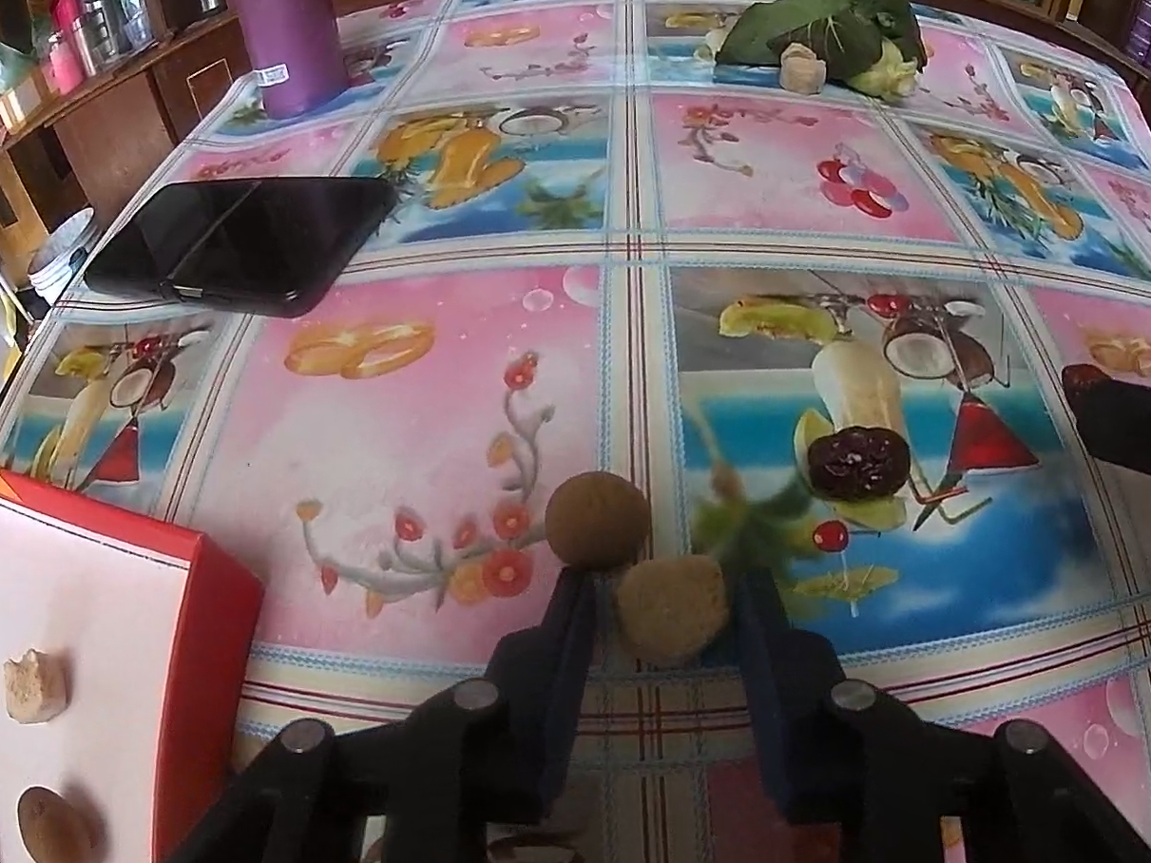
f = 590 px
Query: How distant is the tan round fruit located at (674, 609) from the counter located at (796, 177)? In mm, please.
Result: 194
Query: In terms of depth, which comes first from the camera: the counter located at (796, 177) or the tan round fruit located at (674, 609)?
Result: tan round fruit
Query: Grasp planning: width of the tan round fruit located at (674, 609)? In mm, please.
Result: 23
